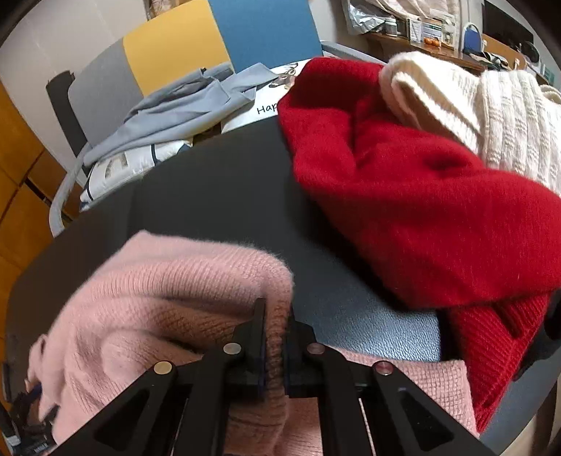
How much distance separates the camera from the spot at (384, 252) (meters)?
0.136
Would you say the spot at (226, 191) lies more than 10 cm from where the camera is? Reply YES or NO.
YES
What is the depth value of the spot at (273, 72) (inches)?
23.2
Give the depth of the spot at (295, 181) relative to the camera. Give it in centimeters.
23.6
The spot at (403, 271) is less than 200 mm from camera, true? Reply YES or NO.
YES
